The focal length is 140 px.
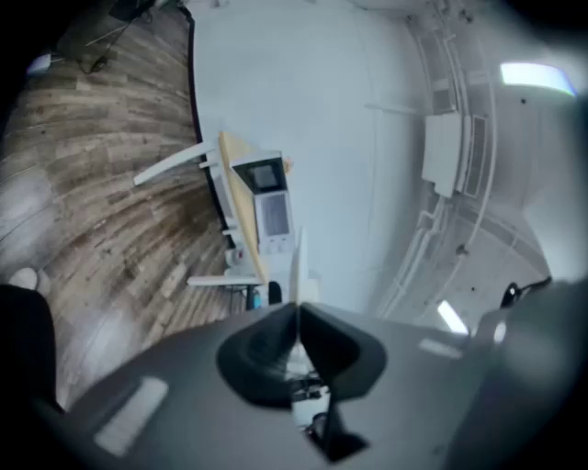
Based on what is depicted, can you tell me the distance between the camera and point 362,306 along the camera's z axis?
130.34 inches

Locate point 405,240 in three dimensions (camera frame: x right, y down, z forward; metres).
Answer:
(2.111, 0.135, 2.272)

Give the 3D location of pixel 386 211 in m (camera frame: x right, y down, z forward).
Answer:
(1.391, -0.348, 1.911)

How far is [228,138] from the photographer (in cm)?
53.2

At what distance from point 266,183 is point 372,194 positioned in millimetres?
1581

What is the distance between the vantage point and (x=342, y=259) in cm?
230.8

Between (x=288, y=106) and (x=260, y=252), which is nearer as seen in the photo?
(x=260, y=252)

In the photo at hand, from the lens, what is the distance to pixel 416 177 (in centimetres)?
164.6

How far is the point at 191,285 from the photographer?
101.9 centimetres

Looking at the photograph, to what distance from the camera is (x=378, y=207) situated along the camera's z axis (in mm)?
1855

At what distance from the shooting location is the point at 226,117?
1110 mm

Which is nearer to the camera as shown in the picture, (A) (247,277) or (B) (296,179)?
(A) (247,277)

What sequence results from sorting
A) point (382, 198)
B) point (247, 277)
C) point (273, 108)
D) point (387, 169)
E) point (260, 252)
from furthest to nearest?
point (382, 198)
point (387, 169)
point (273, 108)
point (247, 277)
point (260, 252)

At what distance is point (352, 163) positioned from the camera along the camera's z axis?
1513mm

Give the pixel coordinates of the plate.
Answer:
[297, 261]

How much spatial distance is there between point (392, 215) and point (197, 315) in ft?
9.301

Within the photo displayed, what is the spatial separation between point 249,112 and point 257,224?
1240mm

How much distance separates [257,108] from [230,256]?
5.841 ft
